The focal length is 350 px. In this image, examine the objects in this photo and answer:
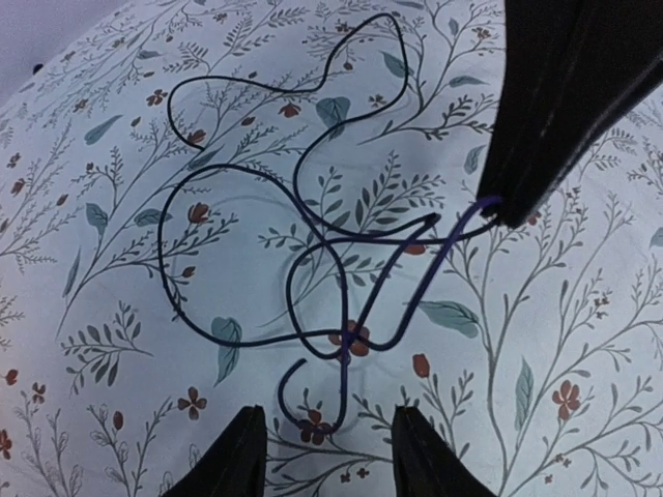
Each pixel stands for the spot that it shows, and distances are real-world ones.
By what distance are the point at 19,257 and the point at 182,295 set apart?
0.13m

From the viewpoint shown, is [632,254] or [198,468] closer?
[198,468]

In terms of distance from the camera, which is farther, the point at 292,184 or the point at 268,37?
the point at 268,37

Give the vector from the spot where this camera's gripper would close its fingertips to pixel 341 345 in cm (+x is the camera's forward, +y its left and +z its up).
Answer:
(3.9, -0.5, 1.3)

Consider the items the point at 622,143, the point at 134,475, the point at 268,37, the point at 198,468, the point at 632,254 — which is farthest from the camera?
the point at 268,37

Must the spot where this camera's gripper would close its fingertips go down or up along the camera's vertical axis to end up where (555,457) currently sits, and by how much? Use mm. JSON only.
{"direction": "down", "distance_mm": 34}

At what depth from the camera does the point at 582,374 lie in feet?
0.38

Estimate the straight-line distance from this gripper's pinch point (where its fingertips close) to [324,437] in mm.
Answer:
31

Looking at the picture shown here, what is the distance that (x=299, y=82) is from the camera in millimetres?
200

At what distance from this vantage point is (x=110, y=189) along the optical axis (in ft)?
0.57

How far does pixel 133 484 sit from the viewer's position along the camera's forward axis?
0.11 metres

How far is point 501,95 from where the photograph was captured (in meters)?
0.06

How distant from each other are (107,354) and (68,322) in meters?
0.03

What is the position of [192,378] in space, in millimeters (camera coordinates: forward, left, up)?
(129, 55, -55)

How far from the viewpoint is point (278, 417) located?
0.12 m

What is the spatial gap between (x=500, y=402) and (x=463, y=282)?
52 millimetres

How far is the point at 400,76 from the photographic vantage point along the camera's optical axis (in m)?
0.20

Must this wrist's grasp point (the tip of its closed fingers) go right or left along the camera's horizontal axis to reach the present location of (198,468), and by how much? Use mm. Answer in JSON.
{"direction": "left", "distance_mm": 28}

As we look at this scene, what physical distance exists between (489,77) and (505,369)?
0.18 meters

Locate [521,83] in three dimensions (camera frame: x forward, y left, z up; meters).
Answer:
(0.058, -0.038, 0.032)

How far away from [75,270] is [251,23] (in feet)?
0.73

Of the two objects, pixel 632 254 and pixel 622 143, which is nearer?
pixel 632 254

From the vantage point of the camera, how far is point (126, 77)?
0.23m

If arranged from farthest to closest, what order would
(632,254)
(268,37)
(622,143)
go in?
(268,37)
(622,143)
(632,254)

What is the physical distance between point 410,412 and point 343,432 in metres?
0.04

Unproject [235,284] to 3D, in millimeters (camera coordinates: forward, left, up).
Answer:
(146, 39, -17)

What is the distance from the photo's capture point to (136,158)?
0.603 feet
